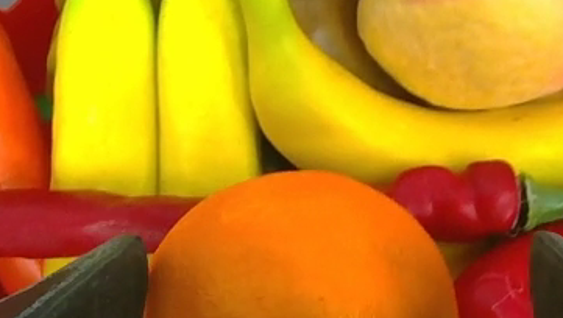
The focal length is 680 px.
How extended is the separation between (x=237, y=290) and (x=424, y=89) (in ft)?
0.349

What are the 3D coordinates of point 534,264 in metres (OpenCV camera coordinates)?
(0.054, 0.022, 0.138)

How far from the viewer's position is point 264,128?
0.219 meters

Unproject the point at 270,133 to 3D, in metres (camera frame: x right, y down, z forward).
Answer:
(-0.003, -0.008, 0.218)

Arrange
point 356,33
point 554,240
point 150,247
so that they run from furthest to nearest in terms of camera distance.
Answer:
point 356,33 > point 150,247 > point 554,240

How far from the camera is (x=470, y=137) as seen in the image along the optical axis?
21.2 centimetres

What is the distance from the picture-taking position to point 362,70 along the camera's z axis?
0.753 ft

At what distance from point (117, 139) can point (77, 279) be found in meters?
0.111

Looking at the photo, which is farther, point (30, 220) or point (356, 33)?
point (356, 33)

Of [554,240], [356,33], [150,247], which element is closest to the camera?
[554,240]

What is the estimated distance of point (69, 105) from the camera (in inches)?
8.63

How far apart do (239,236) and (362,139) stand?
83 millimetres

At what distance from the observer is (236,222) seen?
0.470ft

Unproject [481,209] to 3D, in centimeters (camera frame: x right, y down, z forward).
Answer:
(5.7, 1.4, 18.7)

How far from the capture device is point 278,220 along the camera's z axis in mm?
142

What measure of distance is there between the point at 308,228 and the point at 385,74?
102 millimetres

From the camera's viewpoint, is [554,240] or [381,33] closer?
[554,240]

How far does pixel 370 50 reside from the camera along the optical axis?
0.222 m

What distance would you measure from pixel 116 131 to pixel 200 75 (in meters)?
0.032

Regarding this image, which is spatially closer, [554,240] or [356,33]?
[554,240]

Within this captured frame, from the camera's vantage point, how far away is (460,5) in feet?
0.627

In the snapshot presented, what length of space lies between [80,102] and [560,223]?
0.502ft

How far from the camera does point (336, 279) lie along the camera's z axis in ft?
0.440
